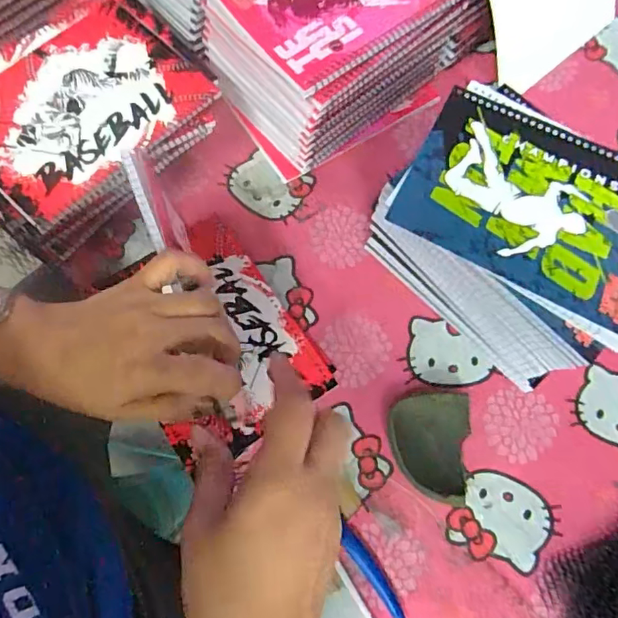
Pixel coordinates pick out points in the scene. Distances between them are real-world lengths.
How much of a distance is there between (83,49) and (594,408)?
56.2 centimetres

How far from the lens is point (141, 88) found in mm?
451

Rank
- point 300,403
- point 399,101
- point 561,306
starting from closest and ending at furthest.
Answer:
point 300,403, point 561,306, point 399,101

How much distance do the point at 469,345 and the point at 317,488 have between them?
29.2 centimetres

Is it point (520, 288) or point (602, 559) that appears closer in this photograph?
point (520, 288)

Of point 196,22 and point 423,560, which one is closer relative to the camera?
point 423,560

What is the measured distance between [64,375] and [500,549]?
0.37 metres

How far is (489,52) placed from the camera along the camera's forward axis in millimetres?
596

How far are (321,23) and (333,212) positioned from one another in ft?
0.55

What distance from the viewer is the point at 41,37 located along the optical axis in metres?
0.45

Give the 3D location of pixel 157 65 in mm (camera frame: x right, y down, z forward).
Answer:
(-139, -220, 456)

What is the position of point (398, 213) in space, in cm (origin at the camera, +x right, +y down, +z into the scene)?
(6.6, -7.3, 40.1)

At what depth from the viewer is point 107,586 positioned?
0.41m

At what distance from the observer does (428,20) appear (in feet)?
1.56

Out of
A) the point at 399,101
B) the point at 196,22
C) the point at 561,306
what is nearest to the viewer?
the point at 561,306

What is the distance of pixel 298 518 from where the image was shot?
9.44 inches

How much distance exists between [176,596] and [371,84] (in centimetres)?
47.2

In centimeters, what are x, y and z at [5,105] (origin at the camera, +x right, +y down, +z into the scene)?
(-26.5, -17.7, 42.7)

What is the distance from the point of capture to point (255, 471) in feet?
0.78

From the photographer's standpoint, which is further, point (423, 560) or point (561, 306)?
point (423, 560)

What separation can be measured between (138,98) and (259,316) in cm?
22.1

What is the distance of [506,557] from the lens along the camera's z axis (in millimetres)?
446

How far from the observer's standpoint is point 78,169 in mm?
413
